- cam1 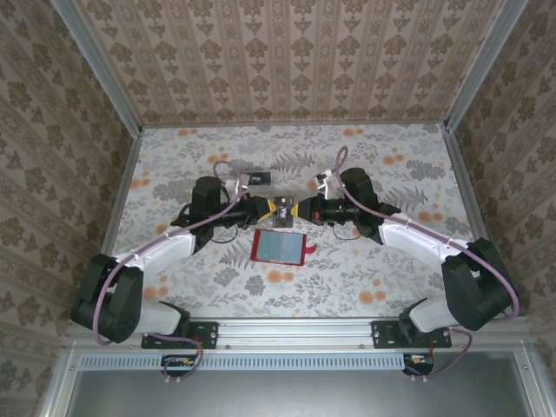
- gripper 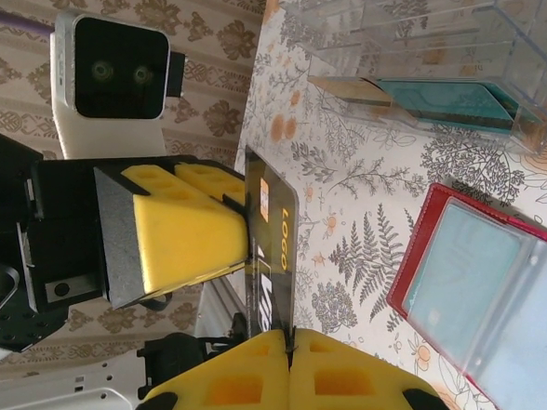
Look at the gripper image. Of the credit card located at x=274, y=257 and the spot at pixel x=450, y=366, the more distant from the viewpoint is the spot at pixel x=450, y=366.
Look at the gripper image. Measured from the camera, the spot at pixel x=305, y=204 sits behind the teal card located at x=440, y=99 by 20.4 centimeters.
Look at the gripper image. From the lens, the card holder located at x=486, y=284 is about 21.2 centimeters away.
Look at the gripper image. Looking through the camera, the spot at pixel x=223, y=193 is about 14.0 centimeters away.
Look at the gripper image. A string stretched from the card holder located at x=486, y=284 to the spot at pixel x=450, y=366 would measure 6.6 centimeters.
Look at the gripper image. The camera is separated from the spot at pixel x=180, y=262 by 12.4 centimeters.
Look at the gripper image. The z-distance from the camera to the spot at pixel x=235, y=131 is 70.9 centimeters.
